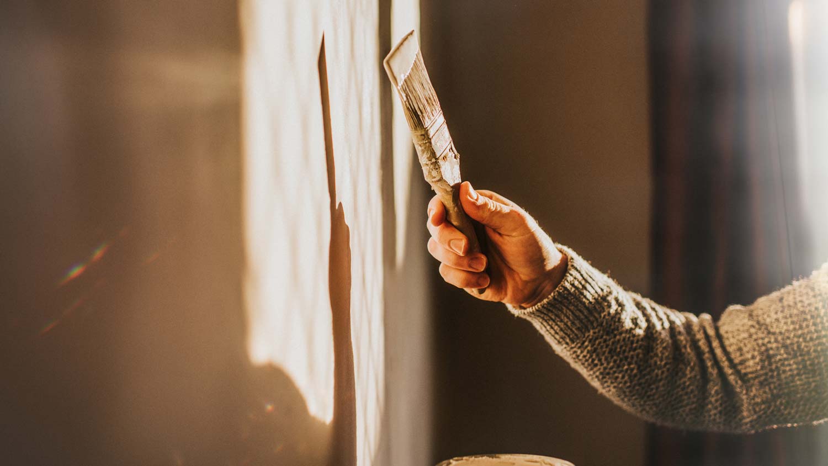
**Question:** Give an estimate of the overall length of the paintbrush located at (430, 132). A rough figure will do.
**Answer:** about 0.20 m

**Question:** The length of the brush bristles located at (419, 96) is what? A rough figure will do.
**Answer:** about 0.06 m

